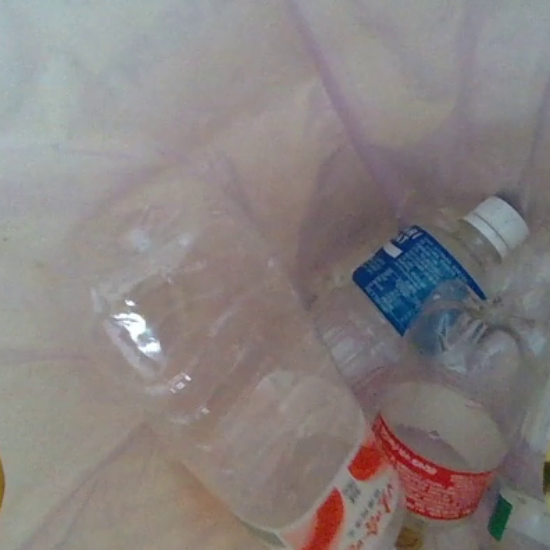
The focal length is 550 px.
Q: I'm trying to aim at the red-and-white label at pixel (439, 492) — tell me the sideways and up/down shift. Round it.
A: That's 3 in right and 5 in down.
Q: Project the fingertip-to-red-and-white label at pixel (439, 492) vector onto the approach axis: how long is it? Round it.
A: Roughly 4 in.
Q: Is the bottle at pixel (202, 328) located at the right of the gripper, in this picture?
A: No
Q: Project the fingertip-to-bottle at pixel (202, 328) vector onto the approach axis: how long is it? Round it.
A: Roughly 3 in.
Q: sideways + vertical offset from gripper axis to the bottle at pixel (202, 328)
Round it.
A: Go 1 in left and 1 in down.
